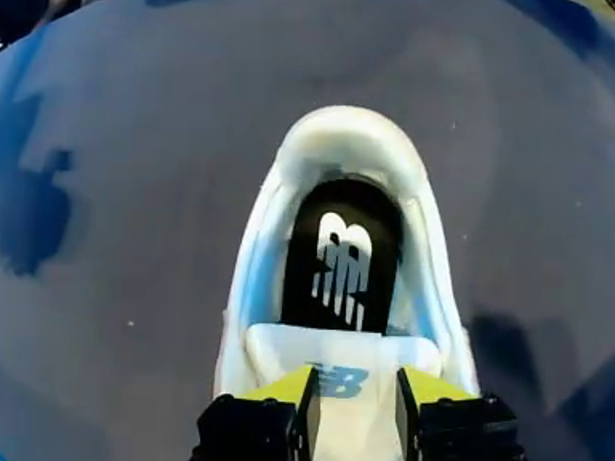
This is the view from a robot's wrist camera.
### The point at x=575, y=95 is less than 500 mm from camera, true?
yep

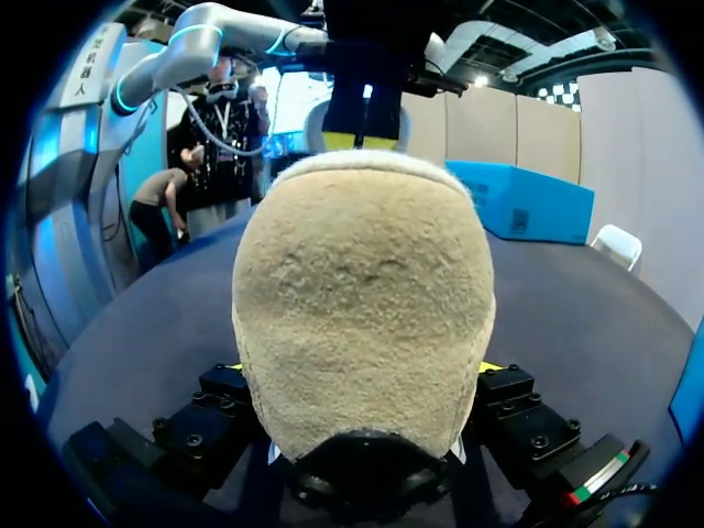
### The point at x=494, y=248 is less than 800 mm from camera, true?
yep

